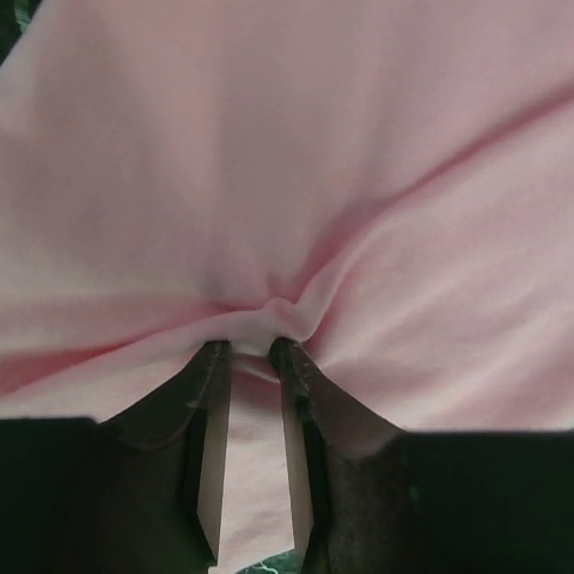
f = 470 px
Distance from the jaw tips to the pink cloth @ x=394, y=184 along the approach axis (centimeters)? About 2.0 cm.
Give me the side offset to the pink cloth @ x=394, y=184, measured from the fingertips. [centimeters] 3.6 cm to the right.
